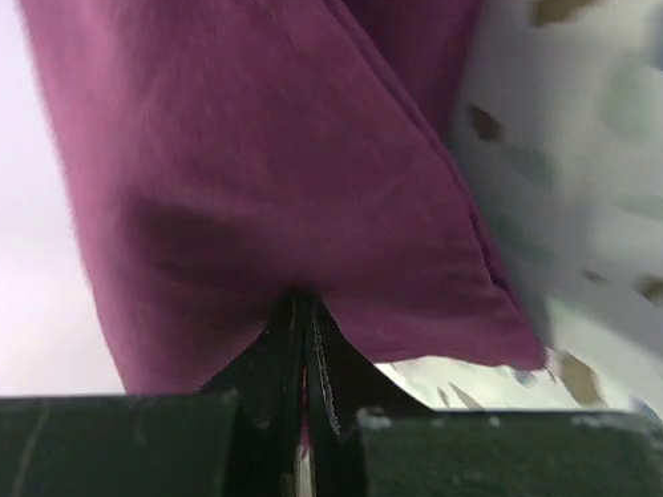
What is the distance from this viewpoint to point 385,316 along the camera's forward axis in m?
0.15

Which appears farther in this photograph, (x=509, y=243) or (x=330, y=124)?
(x=509, y=243)

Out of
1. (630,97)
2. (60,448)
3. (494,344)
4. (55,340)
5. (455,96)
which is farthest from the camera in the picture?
(55,340)

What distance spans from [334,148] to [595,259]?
2.53 inches

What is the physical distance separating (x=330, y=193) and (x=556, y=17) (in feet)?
0.19

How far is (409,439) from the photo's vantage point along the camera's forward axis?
3.2 cm

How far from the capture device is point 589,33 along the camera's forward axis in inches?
3.70

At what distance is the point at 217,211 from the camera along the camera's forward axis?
12.3 cm

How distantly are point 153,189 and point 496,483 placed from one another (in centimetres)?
10.4

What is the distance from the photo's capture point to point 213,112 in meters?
0.11

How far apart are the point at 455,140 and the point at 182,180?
0.234 ft

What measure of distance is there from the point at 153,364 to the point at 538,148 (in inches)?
4.46

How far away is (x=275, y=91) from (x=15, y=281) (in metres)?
0.68

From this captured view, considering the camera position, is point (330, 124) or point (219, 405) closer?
point (219, 405)

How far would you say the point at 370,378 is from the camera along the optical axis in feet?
0.29

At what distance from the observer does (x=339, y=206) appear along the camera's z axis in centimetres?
12.5

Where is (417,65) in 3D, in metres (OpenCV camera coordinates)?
(0.020, -0.042, 0.120)

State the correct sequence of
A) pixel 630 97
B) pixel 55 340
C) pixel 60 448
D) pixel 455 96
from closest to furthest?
pixel 60 448, pixel 630 97, pixel 455 96, pixel 55 340

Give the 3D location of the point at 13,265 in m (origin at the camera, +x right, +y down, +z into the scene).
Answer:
(-0.404, 0.021, 0.645)

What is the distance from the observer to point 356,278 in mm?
140

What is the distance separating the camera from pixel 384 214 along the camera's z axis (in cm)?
12.7

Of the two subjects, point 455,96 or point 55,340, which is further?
point 55,340

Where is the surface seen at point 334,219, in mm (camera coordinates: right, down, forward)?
(1, -7, 127)
